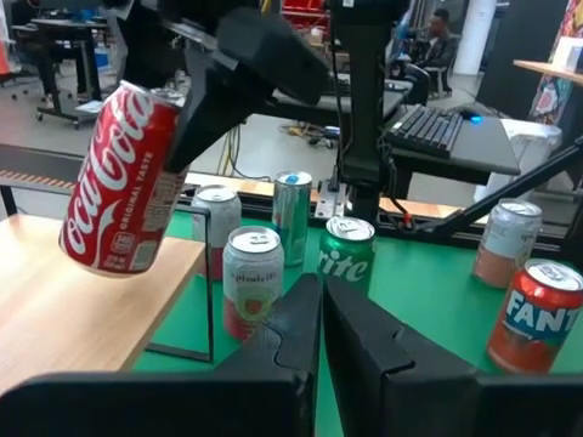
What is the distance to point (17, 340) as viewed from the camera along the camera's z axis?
23.5 centimetres

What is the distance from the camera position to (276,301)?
43.1 cm

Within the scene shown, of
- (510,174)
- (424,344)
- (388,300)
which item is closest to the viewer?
(424,344)

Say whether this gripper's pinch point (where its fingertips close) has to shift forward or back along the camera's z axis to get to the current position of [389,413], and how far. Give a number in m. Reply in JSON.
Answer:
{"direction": "back", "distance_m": 0.053}

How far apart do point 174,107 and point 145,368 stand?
0.290 meters

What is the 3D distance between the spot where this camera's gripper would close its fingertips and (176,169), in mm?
166

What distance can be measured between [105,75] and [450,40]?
386.4 centimetres

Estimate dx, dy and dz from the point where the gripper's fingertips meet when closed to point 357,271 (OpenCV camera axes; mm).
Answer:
(65, 39, 331)

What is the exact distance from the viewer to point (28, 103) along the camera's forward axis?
4.346 m

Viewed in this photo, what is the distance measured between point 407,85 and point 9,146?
129.74 inches

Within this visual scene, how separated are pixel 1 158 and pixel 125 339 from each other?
346.6 centimetres

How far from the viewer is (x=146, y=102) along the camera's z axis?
23.1cm

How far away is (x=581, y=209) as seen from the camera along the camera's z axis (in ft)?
2.103

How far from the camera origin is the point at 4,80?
464.1 cm

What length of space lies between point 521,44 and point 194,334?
4.414m

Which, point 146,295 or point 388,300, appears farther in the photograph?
point 388,300

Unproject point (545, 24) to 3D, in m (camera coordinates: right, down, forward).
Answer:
(2.257, -1.719, 3.505)

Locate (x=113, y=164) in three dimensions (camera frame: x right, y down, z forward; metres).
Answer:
(-0.107, -0.032, 0.234)

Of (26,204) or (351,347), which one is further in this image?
(26,204)

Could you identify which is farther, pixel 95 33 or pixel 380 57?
pixel 95 33

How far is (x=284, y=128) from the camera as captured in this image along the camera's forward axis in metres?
4.189

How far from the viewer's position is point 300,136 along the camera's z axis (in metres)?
4.012

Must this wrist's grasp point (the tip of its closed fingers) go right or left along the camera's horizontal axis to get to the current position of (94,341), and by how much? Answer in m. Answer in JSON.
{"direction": "left", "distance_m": 0.131}

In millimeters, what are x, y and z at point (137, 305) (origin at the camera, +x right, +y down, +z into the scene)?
(-108, 61, 272)

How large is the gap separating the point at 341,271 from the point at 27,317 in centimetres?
29.7

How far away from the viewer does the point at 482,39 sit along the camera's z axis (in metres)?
4.534

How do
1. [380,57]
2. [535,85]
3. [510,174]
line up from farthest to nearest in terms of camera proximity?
[535,85]
[510,174]
[380,57]
